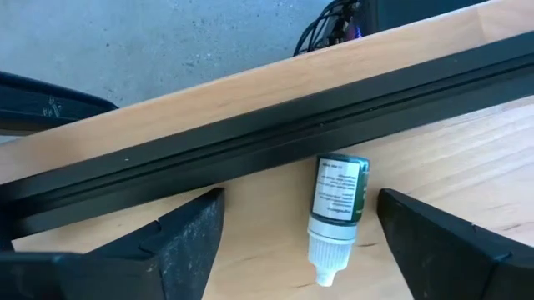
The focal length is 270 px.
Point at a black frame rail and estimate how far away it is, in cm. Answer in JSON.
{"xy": [465, 82], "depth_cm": 7.8}
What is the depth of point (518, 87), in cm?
7.9
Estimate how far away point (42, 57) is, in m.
0.85
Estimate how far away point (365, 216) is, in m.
0.10
